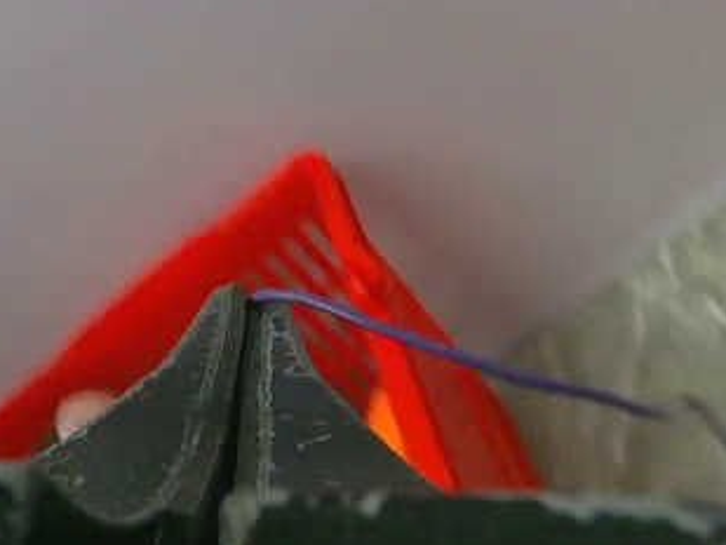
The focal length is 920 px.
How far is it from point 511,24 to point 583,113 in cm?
8.5

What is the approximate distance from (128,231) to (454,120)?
0.213 metres

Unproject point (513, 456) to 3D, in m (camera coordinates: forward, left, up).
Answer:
(0.550, -0.086, -0.106)

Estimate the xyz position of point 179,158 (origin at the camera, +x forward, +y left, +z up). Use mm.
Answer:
(541, 110, 68)

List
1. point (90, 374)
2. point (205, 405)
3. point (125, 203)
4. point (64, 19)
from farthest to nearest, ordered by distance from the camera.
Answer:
point (90, 374)
point (125, 203)
point (64, 19)
point (205, 405)

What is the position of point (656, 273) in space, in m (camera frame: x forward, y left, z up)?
(0.645, -0.199, 0.000)

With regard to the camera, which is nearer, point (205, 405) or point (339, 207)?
point (205, 405)

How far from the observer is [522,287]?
0.666 metres

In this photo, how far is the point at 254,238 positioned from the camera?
1.836 feet

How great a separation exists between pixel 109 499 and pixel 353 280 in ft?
1.188

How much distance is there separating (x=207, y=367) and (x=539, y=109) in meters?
0.504

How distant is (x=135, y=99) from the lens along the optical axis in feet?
1.682

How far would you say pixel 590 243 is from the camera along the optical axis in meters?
0.655

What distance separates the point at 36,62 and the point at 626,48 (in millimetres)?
351

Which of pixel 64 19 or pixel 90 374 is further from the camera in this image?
pixel 90 374

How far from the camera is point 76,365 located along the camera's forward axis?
584mm

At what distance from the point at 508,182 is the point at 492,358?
149mm

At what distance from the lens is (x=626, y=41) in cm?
56.6

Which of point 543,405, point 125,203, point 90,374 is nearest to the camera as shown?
point 125,203

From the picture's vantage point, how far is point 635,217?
0.650m

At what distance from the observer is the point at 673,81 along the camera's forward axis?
0.591 metres

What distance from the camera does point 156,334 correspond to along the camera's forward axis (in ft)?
1.918
